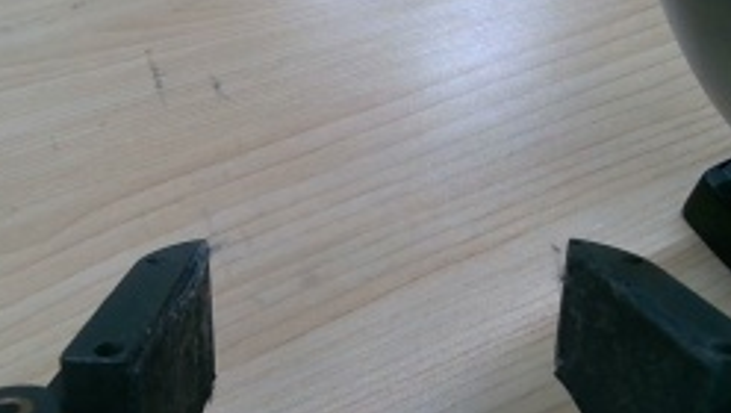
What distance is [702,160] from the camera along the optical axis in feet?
0.69

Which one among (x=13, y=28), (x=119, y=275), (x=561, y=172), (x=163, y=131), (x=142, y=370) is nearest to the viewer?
(x=142, y=370)

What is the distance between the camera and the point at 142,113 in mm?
239

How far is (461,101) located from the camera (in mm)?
236

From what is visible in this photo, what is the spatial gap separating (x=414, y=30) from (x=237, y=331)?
15.2 centimetres

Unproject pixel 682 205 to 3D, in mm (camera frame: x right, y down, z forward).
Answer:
(95, 0, 199)

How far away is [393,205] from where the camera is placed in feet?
0.67

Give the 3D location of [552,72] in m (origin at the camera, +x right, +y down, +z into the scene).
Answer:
(0.069, -0.049, 0.246)

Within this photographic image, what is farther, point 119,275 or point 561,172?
point 561,172

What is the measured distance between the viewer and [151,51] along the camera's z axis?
266mm

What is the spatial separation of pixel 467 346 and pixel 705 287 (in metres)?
0.07

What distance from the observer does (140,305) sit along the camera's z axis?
0.08 meters

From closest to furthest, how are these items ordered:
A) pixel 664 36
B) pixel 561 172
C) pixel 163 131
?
pixel 561 172, pixel 163 131, pixel 664 36

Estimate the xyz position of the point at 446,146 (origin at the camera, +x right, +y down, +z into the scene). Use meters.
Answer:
(0.027, -0.020, 0.221)

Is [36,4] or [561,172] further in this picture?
[36,4]

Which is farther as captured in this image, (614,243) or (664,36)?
(664,36)

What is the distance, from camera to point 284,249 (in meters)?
0.19

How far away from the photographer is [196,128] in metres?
0.23

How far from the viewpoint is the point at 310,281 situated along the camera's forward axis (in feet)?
0.60

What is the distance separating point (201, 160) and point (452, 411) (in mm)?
121

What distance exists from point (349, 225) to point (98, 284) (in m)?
0.08

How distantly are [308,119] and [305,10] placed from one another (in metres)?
0.07

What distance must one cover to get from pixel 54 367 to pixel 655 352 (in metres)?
0.15
